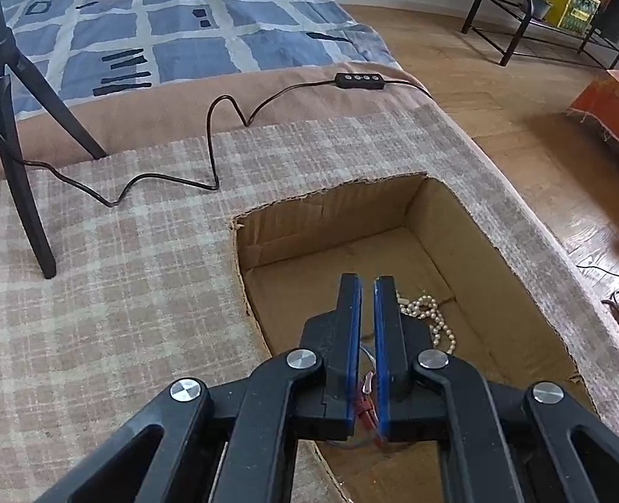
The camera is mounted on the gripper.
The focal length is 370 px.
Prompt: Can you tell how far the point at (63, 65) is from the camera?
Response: 409 mm

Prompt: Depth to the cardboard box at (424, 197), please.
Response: 293 mm

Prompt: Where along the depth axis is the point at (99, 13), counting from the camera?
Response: 506 mm

